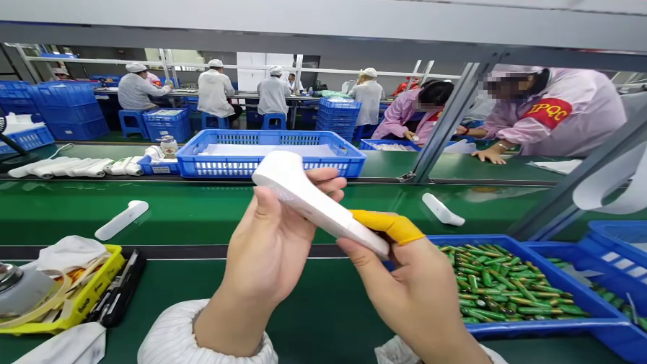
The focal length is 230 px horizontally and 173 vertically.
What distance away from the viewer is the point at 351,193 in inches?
32.13

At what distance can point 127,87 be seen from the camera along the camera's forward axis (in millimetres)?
2439

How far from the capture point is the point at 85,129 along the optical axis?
2546mm

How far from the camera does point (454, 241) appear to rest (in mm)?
491

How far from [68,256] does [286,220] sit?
0.387 metres

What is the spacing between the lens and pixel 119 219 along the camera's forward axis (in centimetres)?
42.2

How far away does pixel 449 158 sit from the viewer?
1.594m

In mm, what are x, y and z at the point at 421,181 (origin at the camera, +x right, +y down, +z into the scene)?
(321, -4, 861)

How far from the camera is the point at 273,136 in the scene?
100.8 cm

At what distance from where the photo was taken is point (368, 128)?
4.057 metres

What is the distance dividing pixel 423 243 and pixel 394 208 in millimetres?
783

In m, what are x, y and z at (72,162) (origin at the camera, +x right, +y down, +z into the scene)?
(-0.850, -0.088, 0.605)

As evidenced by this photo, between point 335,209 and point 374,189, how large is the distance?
27.32 inches

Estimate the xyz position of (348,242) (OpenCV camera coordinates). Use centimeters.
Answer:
(1.8, 6.2, 18.5)

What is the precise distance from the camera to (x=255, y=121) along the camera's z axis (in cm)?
439.2
